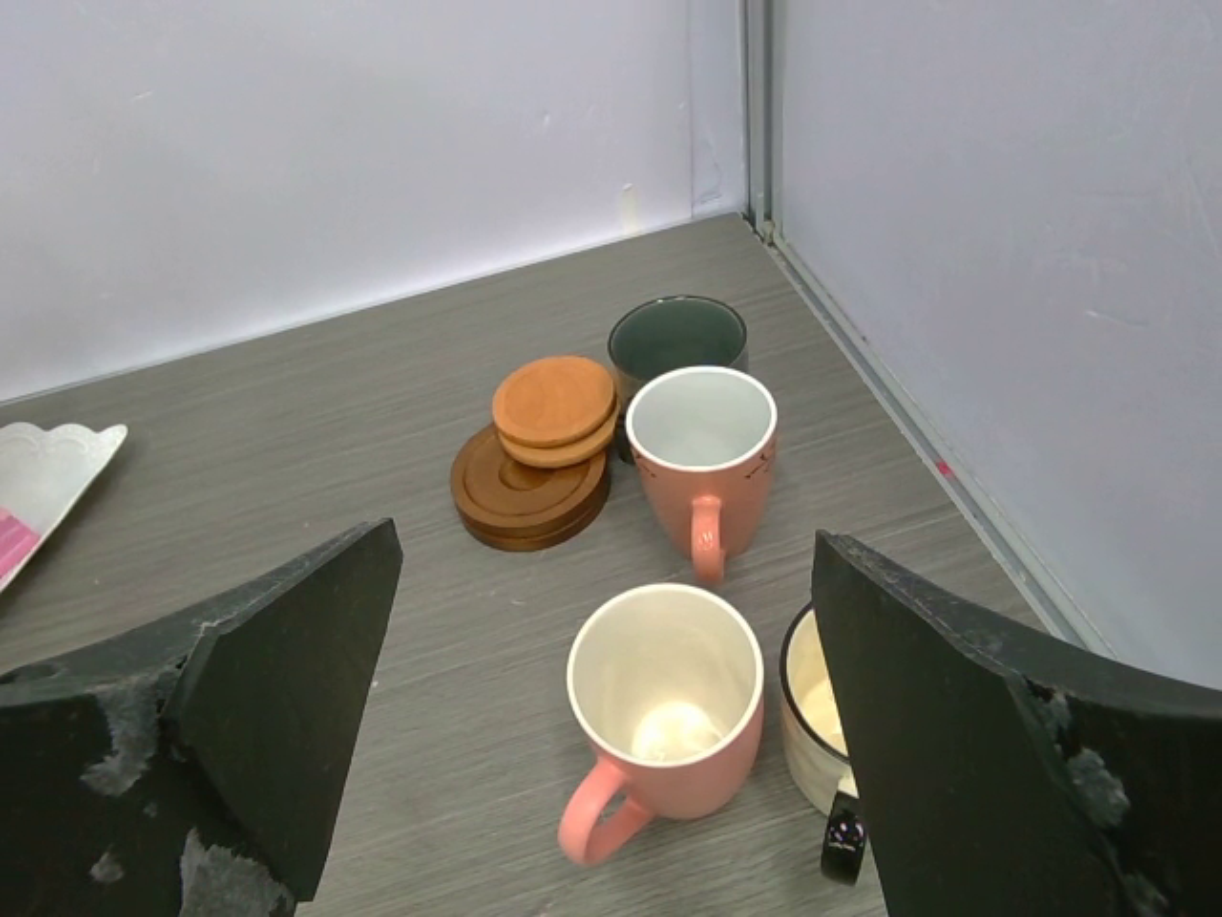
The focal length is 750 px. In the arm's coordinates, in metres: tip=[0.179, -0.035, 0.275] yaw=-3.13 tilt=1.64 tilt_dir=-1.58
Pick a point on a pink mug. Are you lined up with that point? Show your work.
Pink mug: at (663, 663)
Going straight down, the gripper lands at: (709, 899)
Offset right in the picture ≈ -0.011 m
Offset up in the picture ≈ 0.089 m
Picture right, in the arm's axes = (cos(yaw), sin(yaw)) = (cos(-3.13), sin(-3.13)) = (-1.000, -0.012)
Picture up, in the arm's axes = (-sin(yaw), cos(yaw)) = (0.012, -1.000)
Move = offset right · picture right + offset up · picture up = -0.011 · (-1.000, -0.012) + 0.089 · (0.012, -1.000) = (0.012, -0.089) m
New position = tip + move = (0.179, -0.035) + (0.012, -0.089) = (0.191, -0.124) m
Length of the move = √(0.012² + (-0.089)²) = 0.090 m
Lined up (within 0.02 m)? 0.090 ≥ 0.02, so no
